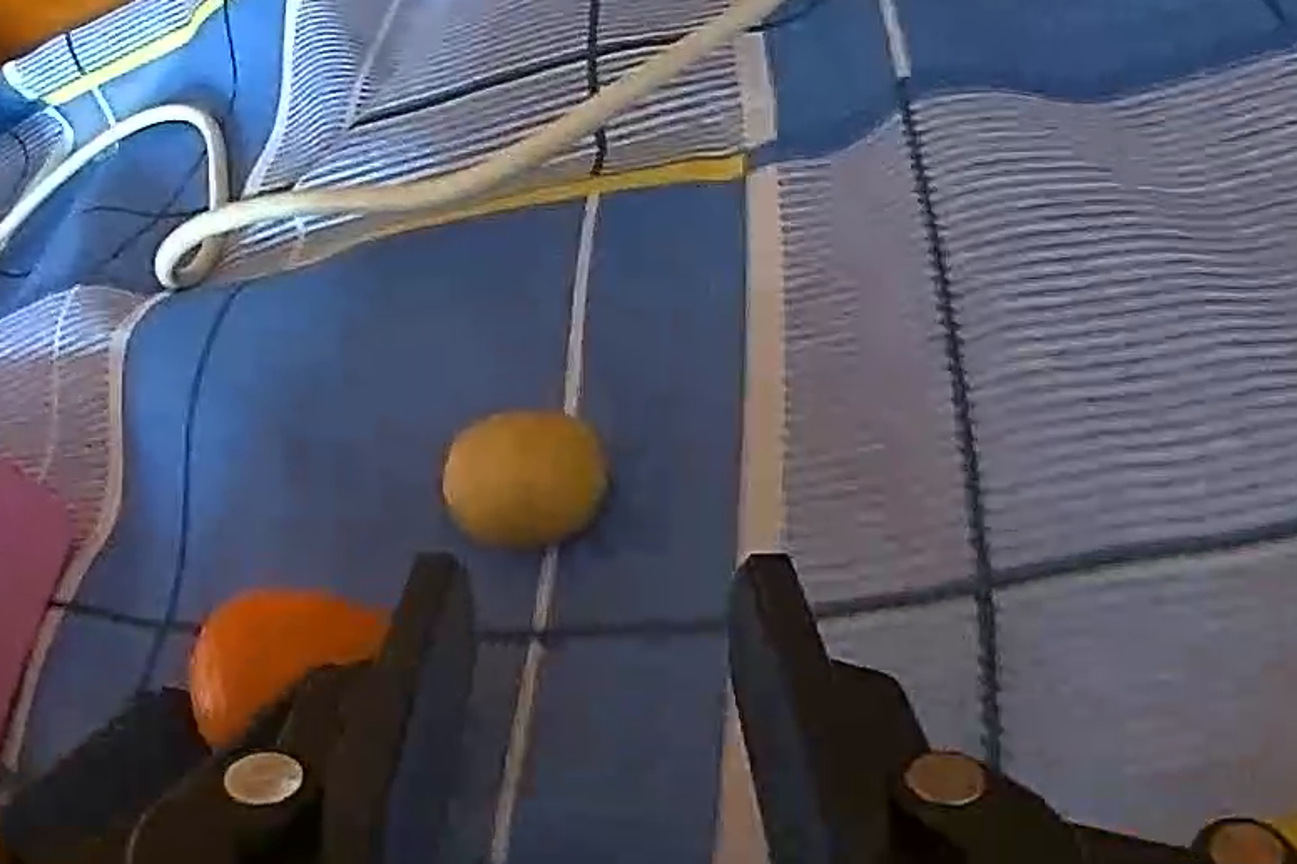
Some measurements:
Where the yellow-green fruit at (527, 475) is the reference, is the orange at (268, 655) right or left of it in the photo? Left.
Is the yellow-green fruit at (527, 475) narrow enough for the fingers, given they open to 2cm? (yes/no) No.
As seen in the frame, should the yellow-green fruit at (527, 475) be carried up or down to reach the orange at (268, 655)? Down.
